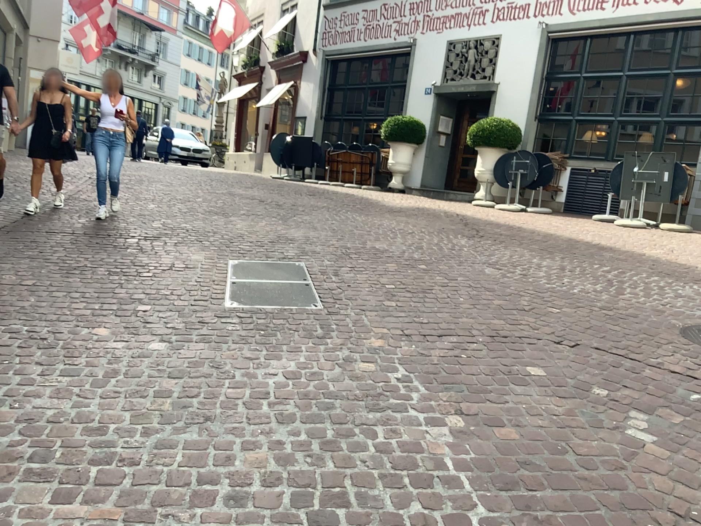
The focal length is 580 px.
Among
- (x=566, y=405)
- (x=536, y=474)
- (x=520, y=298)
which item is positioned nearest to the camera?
(x=536, y=474)

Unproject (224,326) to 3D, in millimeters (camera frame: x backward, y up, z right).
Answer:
(-3486, -375, -720)

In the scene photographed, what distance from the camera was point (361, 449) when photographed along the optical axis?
2299 mm

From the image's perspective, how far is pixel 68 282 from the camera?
13.4 ft

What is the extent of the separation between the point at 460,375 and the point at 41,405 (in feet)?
6.50

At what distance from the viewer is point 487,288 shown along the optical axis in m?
4.86

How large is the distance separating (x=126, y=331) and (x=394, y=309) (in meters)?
1.78

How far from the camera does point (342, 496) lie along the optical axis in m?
1.99

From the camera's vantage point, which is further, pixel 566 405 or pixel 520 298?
pixel 520 298

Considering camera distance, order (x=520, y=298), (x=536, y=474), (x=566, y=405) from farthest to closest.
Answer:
(x=520, y=298)
(x=566, y=405)
(x=536, y=474)

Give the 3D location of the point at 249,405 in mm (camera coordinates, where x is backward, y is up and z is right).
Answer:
(-2557, -623, -420)

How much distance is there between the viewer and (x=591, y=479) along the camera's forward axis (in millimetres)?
2225

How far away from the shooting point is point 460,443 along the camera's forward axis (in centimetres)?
241

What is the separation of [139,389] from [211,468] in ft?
2.36

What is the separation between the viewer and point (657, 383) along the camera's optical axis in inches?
125

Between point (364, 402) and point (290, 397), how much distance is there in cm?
34

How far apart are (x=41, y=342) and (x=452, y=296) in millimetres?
2853

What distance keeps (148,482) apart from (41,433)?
0.56 m

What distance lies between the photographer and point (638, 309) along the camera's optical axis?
4590 millimetres

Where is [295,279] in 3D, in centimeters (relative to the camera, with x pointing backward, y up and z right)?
(-462, -13, -39)

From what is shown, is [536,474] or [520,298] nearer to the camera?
[536,474]

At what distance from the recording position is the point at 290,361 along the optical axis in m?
3.06
